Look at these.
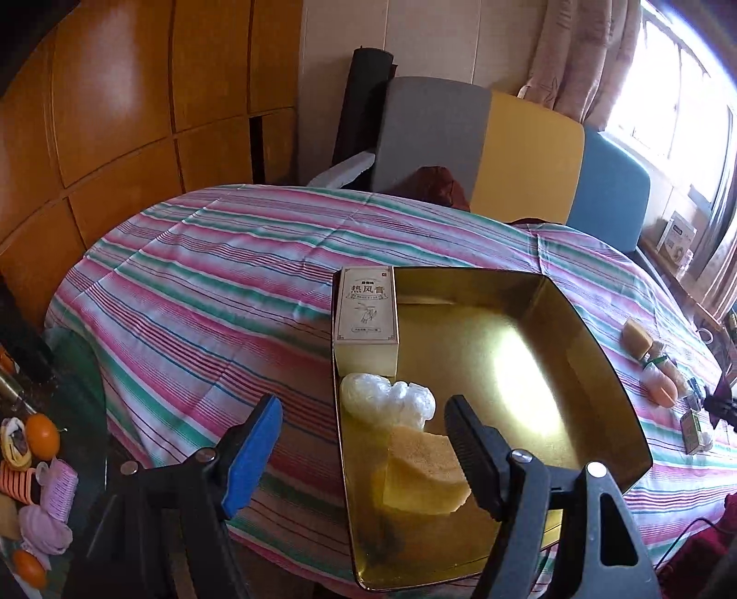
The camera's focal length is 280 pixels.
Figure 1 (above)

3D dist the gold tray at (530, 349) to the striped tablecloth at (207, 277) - 0.43 meters.
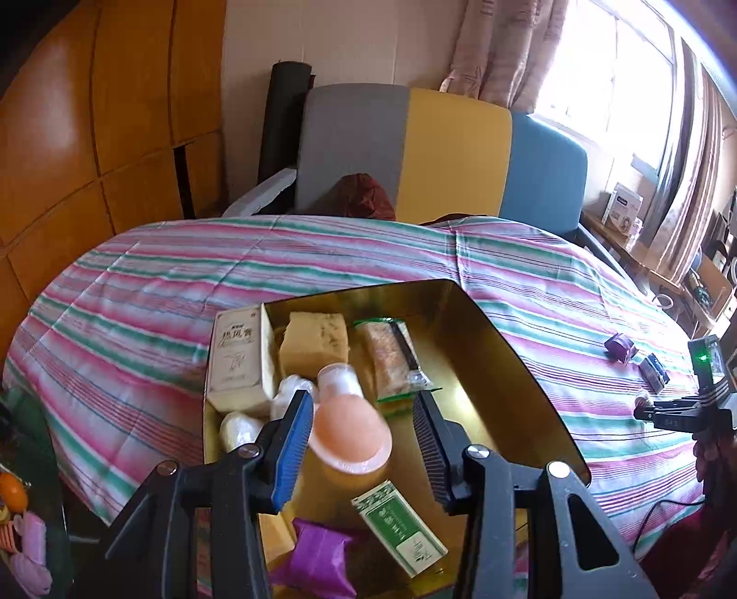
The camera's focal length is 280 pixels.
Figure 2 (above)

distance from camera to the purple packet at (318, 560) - 0.13 meters.
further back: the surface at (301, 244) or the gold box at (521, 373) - The surface at (301, 244).
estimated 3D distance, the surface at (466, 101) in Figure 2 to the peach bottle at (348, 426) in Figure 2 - 1.07 meters.
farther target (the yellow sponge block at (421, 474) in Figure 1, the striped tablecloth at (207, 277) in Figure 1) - The striped tablecloth.
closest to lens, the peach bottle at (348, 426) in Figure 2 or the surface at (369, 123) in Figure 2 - The peach bottle at (348, 426) in Figure 2.
